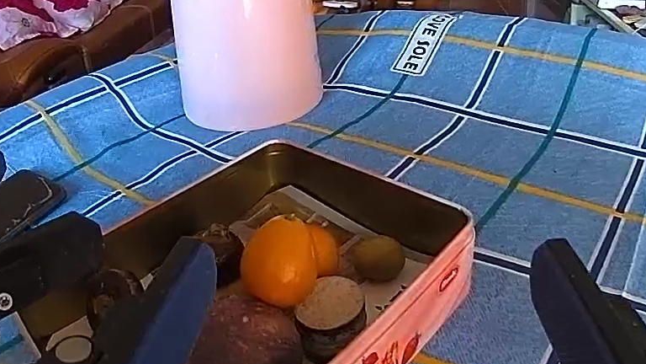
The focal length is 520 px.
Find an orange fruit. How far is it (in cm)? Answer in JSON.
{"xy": [277, 259], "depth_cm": 21.3}
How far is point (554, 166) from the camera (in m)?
0.367
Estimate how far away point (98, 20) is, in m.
2.390
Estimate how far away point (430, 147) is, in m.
0.398
